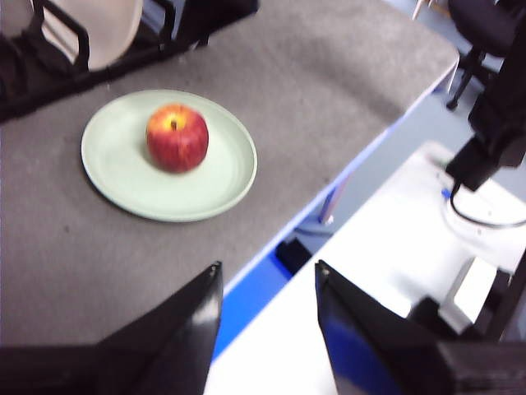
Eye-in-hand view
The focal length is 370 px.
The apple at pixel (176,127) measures 66mm across.
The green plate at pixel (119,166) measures 197mm across.
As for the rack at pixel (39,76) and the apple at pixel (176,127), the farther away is the rack.
